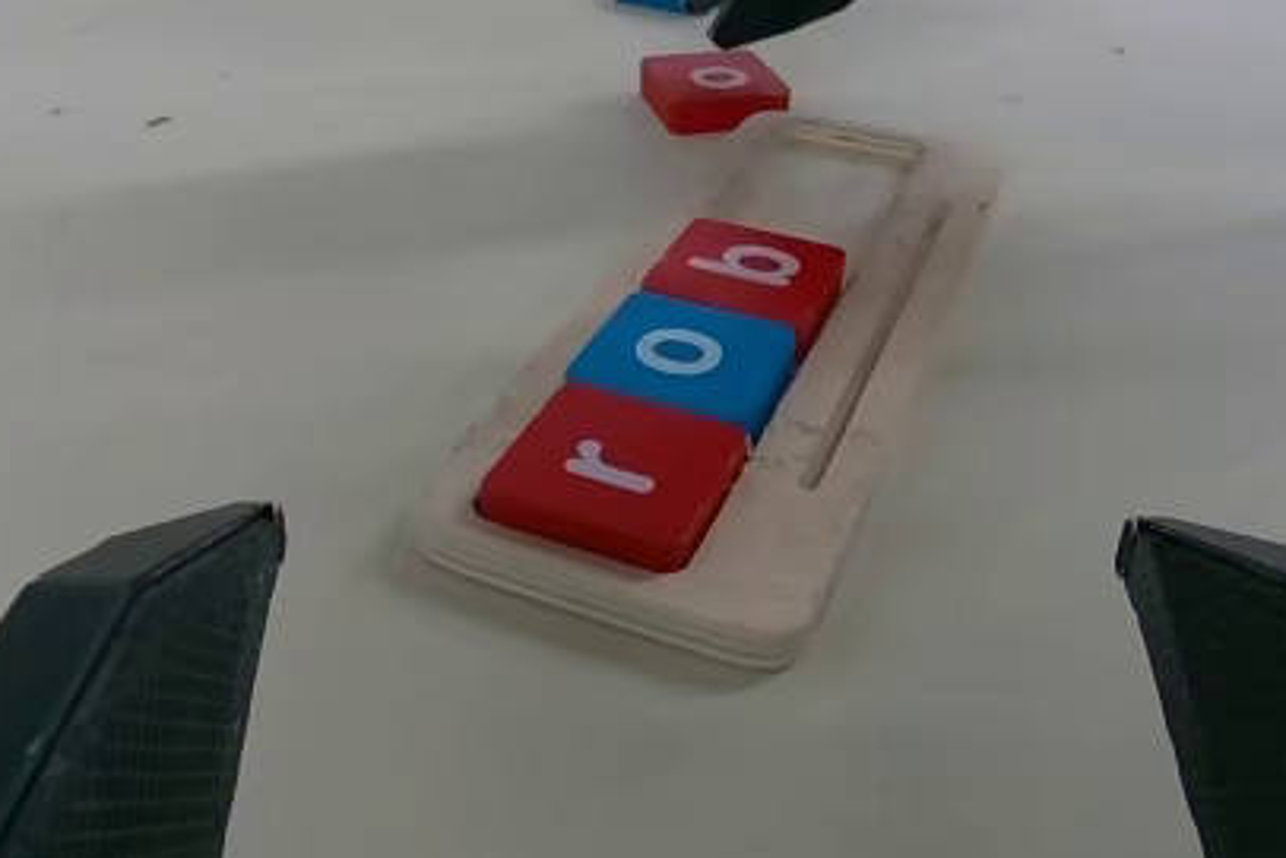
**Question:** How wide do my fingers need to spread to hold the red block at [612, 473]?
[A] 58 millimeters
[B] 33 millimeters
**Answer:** B

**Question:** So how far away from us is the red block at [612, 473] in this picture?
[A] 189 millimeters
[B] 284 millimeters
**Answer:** A

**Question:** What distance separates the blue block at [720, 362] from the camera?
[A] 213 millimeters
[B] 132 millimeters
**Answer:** A

